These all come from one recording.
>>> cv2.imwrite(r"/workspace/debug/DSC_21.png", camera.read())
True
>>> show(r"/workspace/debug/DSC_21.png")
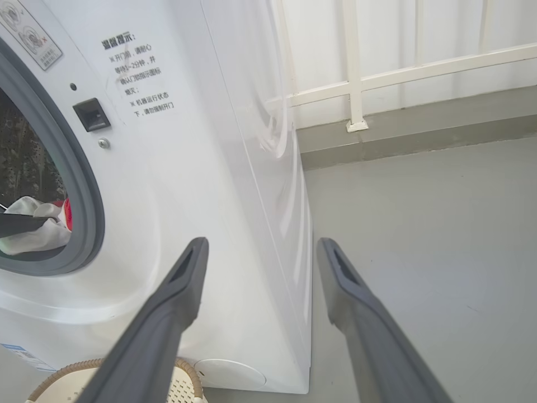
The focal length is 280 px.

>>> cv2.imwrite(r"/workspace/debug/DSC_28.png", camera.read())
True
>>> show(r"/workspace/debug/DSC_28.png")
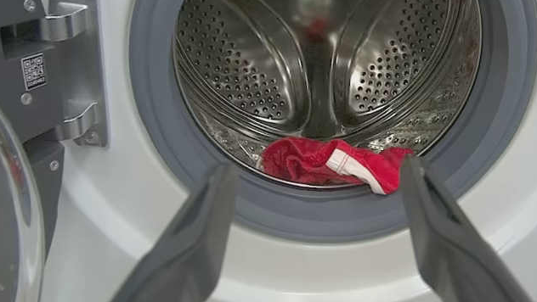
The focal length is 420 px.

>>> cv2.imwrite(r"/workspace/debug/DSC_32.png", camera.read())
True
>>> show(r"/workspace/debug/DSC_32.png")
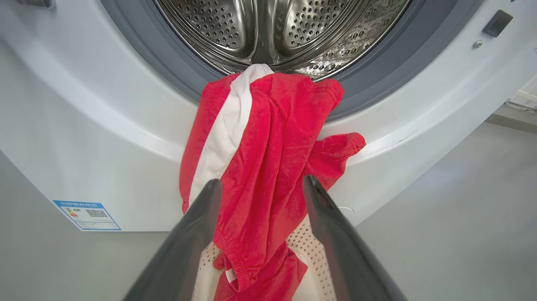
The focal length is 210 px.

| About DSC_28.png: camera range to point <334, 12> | 620 mm |
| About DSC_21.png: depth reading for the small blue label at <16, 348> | 474 mm |
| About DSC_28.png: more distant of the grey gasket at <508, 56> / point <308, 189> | Point <308, 189> |
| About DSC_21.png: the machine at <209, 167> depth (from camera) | 187 mm |
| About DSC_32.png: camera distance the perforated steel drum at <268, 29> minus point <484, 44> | 282 mm |
